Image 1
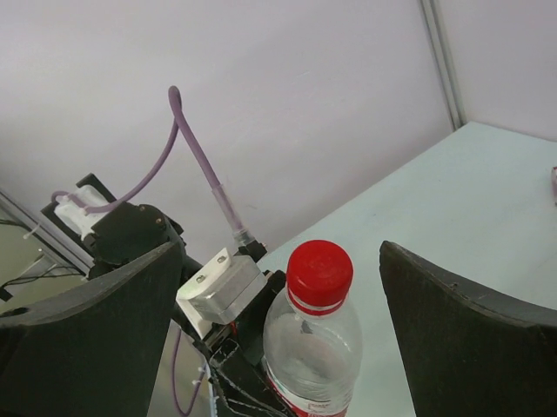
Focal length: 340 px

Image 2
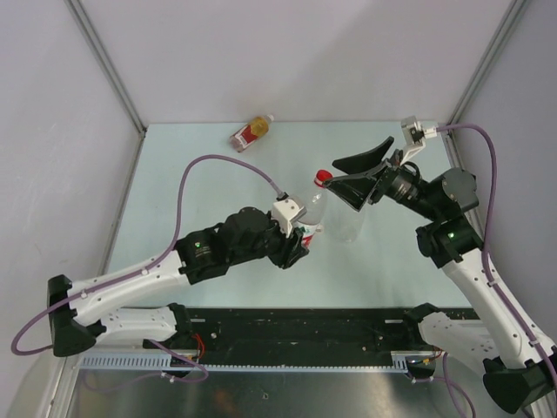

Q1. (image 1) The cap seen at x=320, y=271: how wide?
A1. 31 mm

